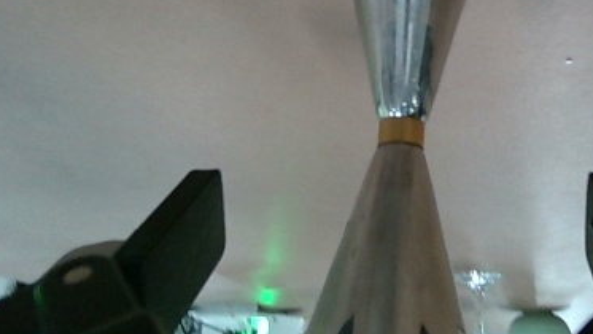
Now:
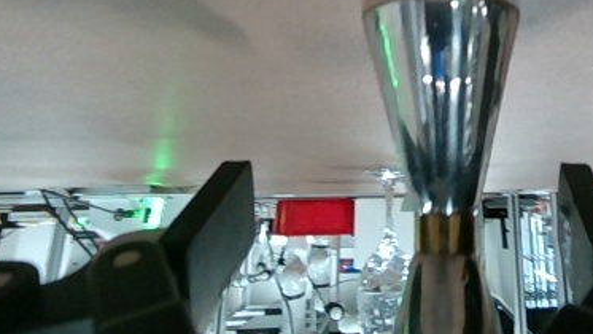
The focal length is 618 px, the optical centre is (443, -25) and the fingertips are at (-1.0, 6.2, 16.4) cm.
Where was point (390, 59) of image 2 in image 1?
[367, 24]
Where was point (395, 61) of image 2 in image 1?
[369, 23]
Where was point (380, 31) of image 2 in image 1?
[362, 4]
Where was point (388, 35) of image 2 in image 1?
[365, 5]
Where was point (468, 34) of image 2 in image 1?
out of view
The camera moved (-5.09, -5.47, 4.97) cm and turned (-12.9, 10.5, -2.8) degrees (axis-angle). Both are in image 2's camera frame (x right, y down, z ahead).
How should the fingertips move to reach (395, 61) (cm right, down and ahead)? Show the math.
In image 1: (369, 23)
Lens distortion: small
With the camera's turn undone = (369, 23) rotated by (12.9, -10.5, 2.8) degrees = (250, -125)
Shift in y = -125 − 61 = -186 px
Pixels from centre = -125 − (-25) = -100 px
Depth = (focal length × move down − pixels from centre × move ahead) / shift = (618 × (-5.47) − (-100) × 4.97) / (-186) = (-3380.46 − (-497)) / (-186) = -2883.46 / (-186) = 15.5 cm
Right of the camera = (x − centre x) × depth / focal length = (395 − 443) × 15.5 / 618 = -1.2 cm
Down from the camera = (y − centre y) × depth / focal length = (61 − (-25)) × 15.5 / 618 = 2.2 cm
Offset = (right, down, depth) − fingertips = (-1.2, 2.2, 15.5) − (-1.0, 6.2, 16.4) = (-0.2, -4.0, -0.9) cm
Would closing now pinch that exact spot? no
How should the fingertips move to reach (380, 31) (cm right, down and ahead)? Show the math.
In image 1: (362, 4)
Lens distortion: small
With the camera's turn undone = (362, 4) rotated by (12.9, -10.5, 2.8) degrees = (242, -146)
Shift in y = -146 − 31 = -177 px
Pixels from centre = -146 − (-25) = -121 px
Depth = (focal length × move down − pixels from centre × move ahead) / shift = (618 × (-5.47) − (-121) × 4.97) / (-177) = (-3380.46 − (-601.37)) / (-177) = -2779.09 / (-177) = 15.7 cm
Right of the camera = (x − centre x) × depth / focal length = (380 − 443) × 15.7 / 618 = -1.6 cm
Down from the camera = (y − centre y) × depth / focal length = (31 − (-25)) × 15.7 / 618 = 1.4 cm
Offset = (right, down, depth) − fingertips = (-1.6, 1.4, 15.7) − (-1.0, 6.2, 16.4) = (-0.6, -4.8, -0.7) cm
Would closing now pinch that exact spot? no
